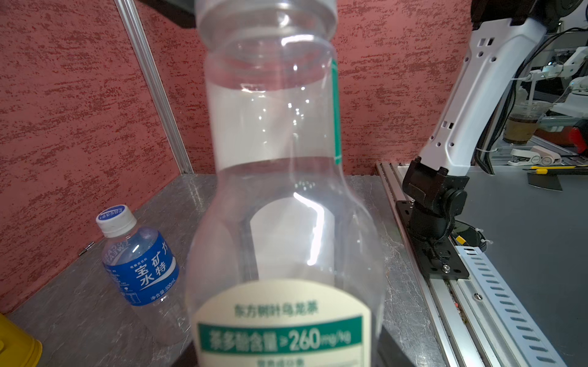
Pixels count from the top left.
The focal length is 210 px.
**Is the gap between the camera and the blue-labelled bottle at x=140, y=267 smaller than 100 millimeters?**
No

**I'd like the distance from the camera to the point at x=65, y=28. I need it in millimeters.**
~470 millimeters

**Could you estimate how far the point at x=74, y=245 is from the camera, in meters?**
~0.494 meters

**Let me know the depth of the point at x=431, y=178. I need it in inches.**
~13.4 inches

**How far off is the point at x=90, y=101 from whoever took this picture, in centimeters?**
~52.1 centimeters

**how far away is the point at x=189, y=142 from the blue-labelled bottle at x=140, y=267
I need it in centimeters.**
~64.3 centimeters

